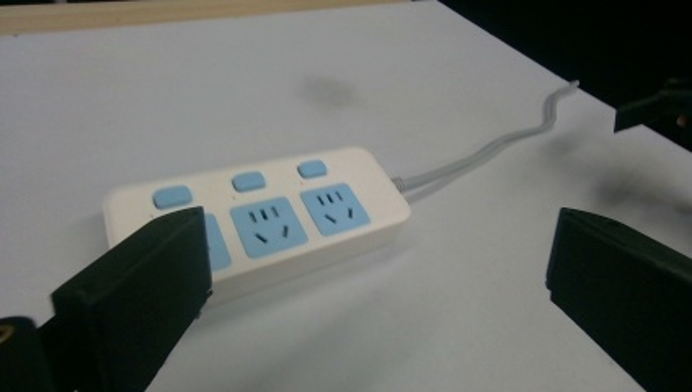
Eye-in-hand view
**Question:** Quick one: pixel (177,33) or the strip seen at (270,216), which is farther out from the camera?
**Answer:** Pixel (177,33) is more distant.

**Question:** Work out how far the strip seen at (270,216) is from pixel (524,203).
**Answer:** Best guess: 9.0 inches.

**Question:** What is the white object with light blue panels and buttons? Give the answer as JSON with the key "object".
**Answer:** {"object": "power strip"}

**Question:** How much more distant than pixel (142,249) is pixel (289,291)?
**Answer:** Approximately 5.3 inches.

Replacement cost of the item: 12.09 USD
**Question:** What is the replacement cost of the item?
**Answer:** 12.09 USD

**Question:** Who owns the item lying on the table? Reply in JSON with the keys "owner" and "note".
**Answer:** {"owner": null, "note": "The photo can't show who owns it."}

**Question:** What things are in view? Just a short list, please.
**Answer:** Power strip, grey cable, white tabletop, black gripper fingers

